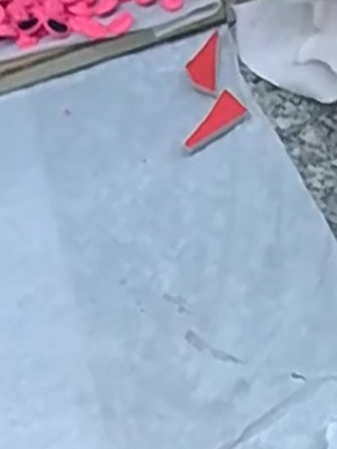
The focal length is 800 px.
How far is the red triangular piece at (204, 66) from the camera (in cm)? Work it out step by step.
Opposite edges: (215, 30), (211, 95)
True size ≈ 3.1 cm
Size in pixels = √((215 − 211)² + (95 − 30)²) = 65 px
Depth = focal length × true size / size in pixels = 800 × 3.1 / 65 = 38.2 cm
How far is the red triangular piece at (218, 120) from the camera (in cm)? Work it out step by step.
Opposite edges: (232, 93), (188, 152)
True size ≈ 3.4 cm
Size in pixels = √((232 − 188)² + (152 − 93)²) = 74 px
Depth = focal length × true size / size in pixels = 800 × 3.4 / 74 = 36.8 cm
